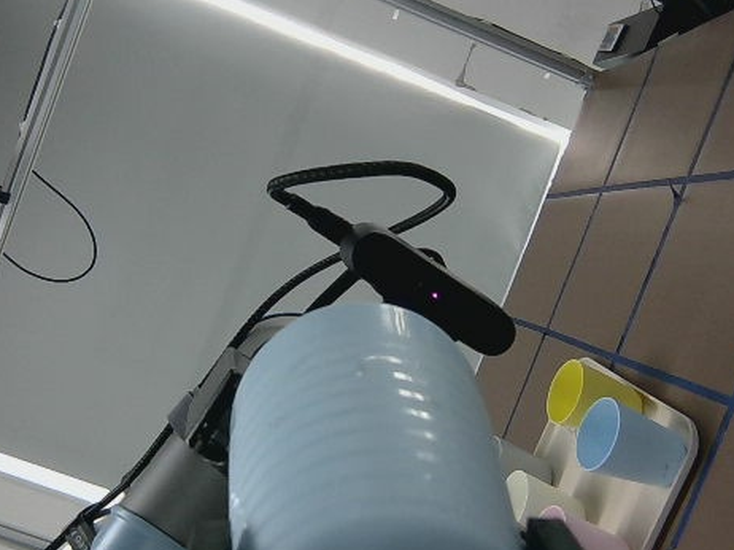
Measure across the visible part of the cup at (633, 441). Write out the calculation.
Real size ≈ 6.6 cm
Endpoints: (616, 476), (646, 416)
Size in pixels = sqrt((646 - 616)^2 + (476 - 416)^2) = 67 px
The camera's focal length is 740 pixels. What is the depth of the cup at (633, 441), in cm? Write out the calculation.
Distance from the camera = focal length * real size / size in pixels = 740 * 6.6 / 67 = 72.9 cm
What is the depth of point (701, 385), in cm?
74.4
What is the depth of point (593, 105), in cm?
132.9
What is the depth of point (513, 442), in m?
1.138
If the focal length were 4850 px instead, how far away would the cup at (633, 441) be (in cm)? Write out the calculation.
Distance from the camera = focal length * real size / size in pixels = 4850 * 6.6 / 67 = 477.8 cm
